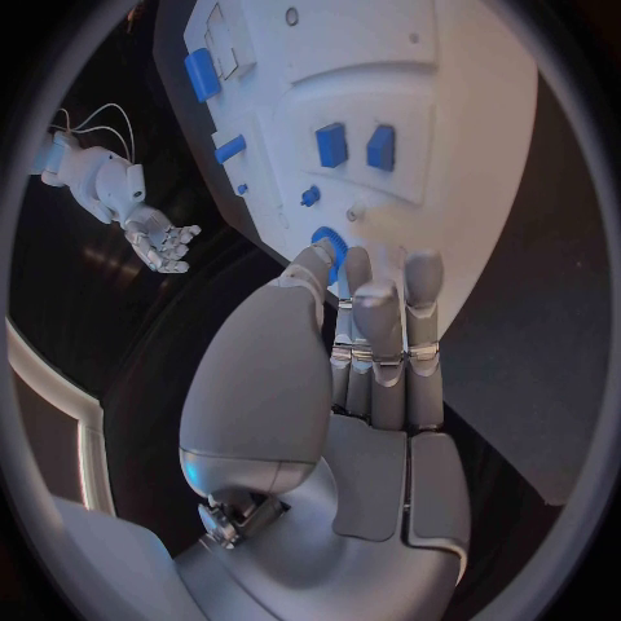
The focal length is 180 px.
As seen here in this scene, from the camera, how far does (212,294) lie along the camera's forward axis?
0.528 m

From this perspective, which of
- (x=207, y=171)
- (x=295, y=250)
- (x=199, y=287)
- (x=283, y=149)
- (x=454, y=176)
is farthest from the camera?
(x=199, y=287)

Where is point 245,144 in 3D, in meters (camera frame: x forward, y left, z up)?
(0.168, 0.083, 0.165)

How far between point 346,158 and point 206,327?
0.532 metres

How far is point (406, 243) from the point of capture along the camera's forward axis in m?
0.123

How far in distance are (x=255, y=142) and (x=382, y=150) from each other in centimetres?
16.0

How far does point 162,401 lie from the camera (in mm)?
432

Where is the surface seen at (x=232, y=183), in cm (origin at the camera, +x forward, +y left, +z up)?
(26.7, 14.7, 18.8)

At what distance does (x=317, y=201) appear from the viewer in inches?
6.62

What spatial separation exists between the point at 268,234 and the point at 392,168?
0.270 meters

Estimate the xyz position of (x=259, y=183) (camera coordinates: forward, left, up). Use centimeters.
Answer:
(21.2, 7.4, 14.3)

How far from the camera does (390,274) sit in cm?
16.0

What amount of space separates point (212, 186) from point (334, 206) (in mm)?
500

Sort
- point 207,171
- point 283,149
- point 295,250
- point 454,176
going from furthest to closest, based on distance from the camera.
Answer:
point 207,171, point 295,250, point 283,149, point 454,176

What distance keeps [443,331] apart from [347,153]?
15.8cm

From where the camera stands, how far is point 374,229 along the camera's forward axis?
0.139 meters

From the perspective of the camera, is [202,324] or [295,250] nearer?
[295,250]

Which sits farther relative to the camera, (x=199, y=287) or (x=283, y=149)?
(x=199, y=287)

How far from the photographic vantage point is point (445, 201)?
0.080m

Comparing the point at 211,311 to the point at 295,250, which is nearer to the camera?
the point at 295,250

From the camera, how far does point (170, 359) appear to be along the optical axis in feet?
1.583

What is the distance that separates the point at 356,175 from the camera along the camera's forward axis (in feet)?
0.363

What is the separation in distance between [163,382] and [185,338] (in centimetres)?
15.9
